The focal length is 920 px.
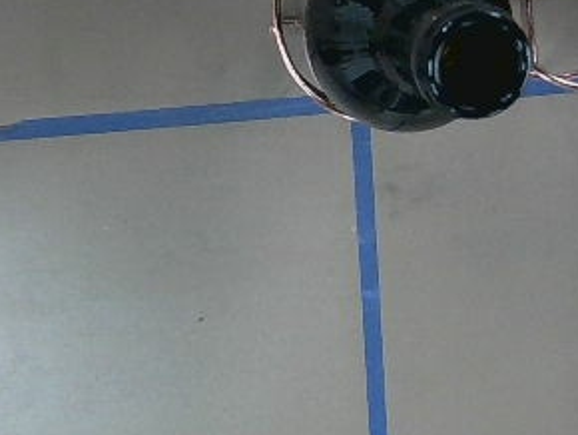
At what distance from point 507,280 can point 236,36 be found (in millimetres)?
194

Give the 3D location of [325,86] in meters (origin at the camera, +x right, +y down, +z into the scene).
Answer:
(0.013, -0.046, 0.322)

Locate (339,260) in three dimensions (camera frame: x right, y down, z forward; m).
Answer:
(0.027, 0.023, 0.492)

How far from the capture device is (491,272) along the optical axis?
495mm

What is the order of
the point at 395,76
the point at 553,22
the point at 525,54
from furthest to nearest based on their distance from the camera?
1. the point at 553,22
2. the point at 395,76
3. the point at 525,54

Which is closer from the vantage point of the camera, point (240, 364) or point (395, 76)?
point (395, 76)

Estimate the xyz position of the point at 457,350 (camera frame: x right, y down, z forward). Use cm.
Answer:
(9.2, 7.3, 50.4)

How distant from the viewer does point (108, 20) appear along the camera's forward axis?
466 mm

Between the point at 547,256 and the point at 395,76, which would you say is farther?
the point at 547,256

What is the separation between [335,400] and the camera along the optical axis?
0.509m

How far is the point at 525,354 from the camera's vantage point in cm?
50.4

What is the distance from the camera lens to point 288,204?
19.13 inches

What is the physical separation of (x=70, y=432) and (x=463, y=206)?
0.247m

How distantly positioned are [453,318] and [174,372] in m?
0.155

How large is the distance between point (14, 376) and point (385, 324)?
203 mm

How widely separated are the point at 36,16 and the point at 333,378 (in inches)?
9.65

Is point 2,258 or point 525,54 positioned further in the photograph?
point 2,258

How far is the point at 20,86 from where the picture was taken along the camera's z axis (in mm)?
472

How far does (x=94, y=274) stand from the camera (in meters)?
0.493

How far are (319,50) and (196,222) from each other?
0.195 meters

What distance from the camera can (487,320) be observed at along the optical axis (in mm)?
500

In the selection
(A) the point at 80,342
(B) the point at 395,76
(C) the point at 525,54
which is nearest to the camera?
(C) the point at 525,54

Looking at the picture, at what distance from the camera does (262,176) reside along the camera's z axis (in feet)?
1.583
